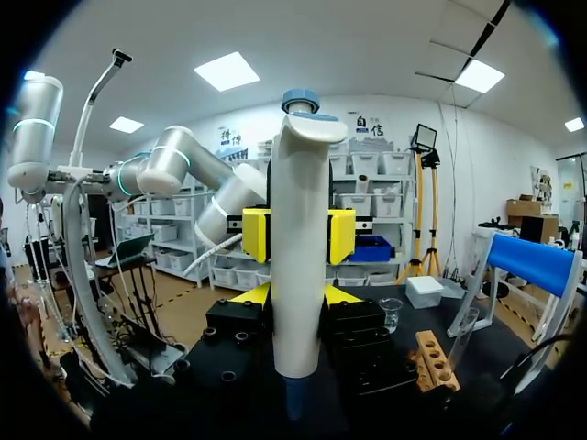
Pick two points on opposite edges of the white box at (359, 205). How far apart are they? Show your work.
Physical size ≈ 27.2 cm
Edges: (342, 205), (371, 205)
Apparent size = 371 - 342 = 29 px
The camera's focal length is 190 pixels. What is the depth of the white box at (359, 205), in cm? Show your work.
Depth = focal length × physical size / apparent size = 190 × 27.2 / 29 = 178.2 cm
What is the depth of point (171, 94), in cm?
187.2
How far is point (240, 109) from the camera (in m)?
2.629
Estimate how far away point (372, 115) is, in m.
2.203
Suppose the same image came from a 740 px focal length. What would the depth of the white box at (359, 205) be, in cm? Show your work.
Depth = focal length × physical size / apparent size = 740 × 27.2 / 29 = 694.1 cm
